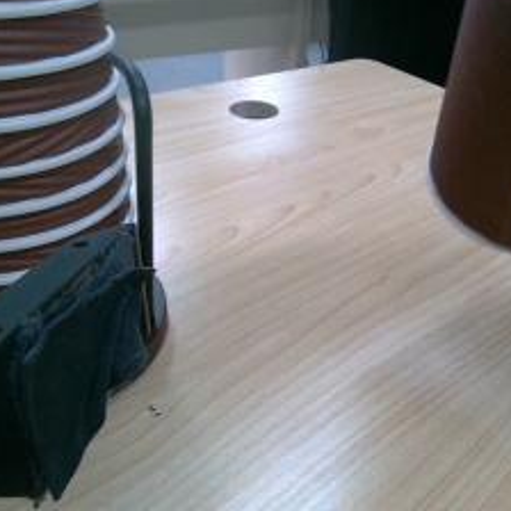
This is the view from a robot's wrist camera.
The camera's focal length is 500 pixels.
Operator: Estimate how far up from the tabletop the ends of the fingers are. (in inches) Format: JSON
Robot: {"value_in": 4.8}
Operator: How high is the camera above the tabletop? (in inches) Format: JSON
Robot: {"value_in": 7.5}
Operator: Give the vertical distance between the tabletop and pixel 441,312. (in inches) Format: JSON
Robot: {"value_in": 0.0}
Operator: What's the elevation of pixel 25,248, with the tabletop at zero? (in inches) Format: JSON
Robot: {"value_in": 3.2}
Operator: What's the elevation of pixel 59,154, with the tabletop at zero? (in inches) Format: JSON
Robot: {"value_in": 4.4}
